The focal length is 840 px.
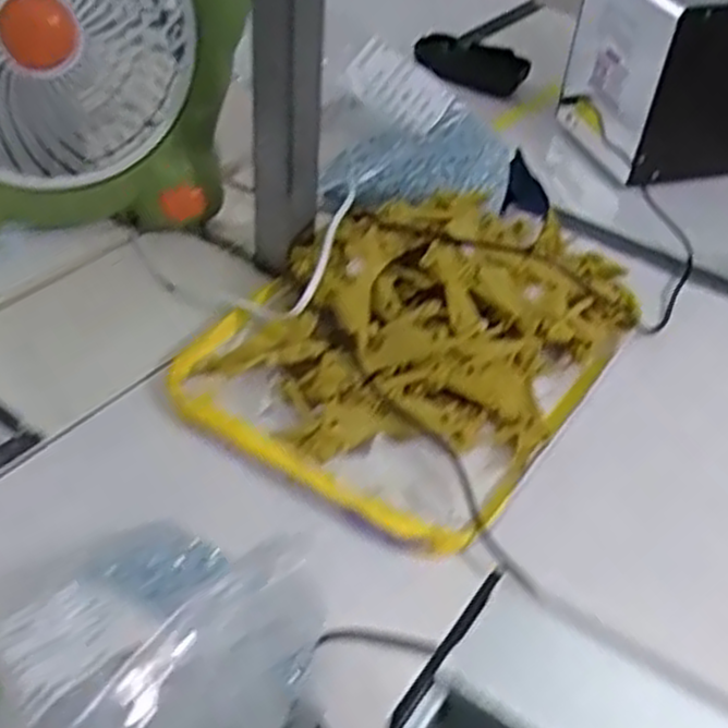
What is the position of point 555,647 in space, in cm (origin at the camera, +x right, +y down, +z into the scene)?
(5.0, 7.5, 21.8)

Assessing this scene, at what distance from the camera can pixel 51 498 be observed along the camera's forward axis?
411 millimetres

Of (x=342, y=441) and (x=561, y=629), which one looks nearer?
(x=561, y=629)

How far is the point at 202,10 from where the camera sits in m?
0.522

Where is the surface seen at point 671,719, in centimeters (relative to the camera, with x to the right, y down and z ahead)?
(7.7, 8.9, 20.6)

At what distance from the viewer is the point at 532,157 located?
2.524ft

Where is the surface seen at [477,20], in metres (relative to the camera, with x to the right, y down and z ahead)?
(0.124, -0.373, 0.933)

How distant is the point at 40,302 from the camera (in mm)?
529

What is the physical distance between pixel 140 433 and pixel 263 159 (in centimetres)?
18.5

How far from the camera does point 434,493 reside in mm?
427

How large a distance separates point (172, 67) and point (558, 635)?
45.6 cm

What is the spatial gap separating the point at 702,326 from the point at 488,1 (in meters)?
0.549

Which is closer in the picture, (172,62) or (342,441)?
(342,441)

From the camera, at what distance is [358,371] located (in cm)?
46.0

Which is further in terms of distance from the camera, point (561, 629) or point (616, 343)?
point (616, 343)

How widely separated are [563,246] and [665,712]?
1.300 ft

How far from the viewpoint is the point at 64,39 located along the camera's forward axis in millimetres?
510

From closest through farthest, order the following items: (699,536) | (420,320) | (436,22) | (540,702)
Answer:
(540,702)
(699,536)
(420,320)
(436,22)

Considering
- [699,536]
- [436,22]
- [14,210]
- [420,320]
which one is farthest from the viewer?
[436,22]

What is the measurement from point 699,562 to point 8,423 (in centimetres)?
36.5

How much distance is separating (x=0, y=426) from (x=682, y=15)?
520 millimetres

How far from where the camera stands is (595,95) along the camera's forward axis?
70.4cm

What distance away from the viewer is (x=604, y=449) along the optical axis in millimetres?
472
